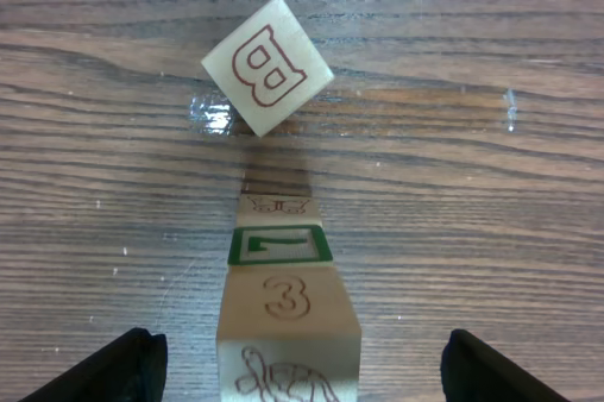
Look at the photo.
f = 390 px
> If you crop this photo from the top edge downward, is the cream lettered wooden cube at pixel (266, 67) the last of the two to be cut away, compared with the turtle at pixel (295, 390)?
no
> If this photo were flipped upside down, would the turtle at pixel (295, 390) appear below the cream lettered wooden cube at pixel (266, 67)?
no
